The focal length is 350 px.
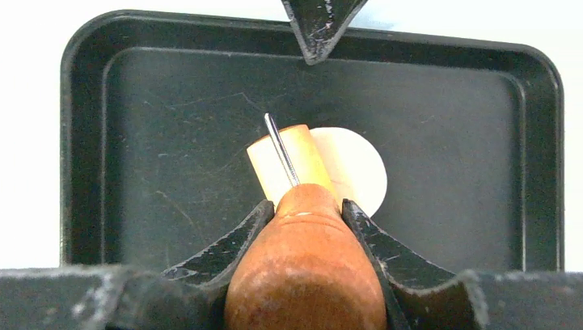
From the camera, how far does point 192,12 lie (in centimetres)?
23.6

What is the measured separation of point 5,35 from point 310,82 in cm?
19.1

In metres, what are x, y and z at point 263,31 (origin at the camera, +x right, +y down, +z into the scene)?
(-0.018, -0.085, 0.224)

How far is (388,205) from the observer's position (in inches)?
10.03

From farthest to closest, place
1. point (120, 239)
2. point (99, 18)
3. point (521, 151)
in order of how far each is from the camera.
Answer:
1. point (521, 151)
2. point (120, 239)
3. point (99, 18)

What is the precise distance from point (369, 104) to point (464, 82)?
82mm

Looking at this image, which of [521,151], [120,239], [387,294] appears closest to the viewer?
[387,294]

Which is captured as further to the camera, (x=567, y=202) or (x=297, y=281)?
(x=567, y=202)

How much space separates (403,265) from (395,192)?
0.604 feet

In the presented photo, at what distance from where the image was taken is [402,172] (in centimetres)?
25.7

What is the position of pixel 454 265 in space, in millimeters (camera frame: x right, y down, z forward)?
(127, 79, 263)

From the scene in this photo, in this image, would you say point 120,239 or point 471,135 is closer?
point 120,239

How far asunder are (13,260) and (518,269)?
0.361 meters

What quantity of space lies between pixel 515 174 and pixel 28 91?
0.352 meters

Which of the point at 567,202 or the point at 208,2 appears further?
the point at 567,202

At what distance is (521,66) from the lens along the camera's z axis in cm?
26.4

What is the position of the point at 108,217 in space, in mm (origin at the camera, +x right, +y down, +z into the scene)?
(-116, 34, 226)

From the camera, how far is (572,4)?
0.933 ft

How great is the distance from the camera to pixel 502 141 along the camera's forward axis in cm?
27.1

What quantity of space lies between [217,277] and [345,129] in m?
0.177

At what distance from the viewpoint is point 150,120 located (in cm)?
23.0

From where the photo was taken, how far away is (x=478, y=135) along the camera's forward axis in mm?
267

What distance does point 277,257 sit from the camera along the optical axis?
0.228 feet
